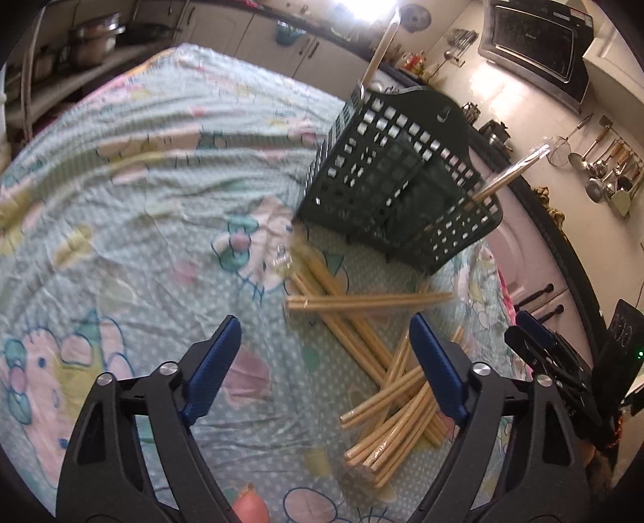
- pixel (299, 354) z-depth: 14.6 cm
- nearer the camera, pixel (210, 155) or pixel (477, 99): Pixel (210, 155)
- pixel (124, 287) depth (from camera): 11.1 cm
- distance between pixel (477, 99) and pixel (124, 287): 180.5 cm
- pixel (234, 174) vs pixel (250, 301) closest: Pixel (250, 301)
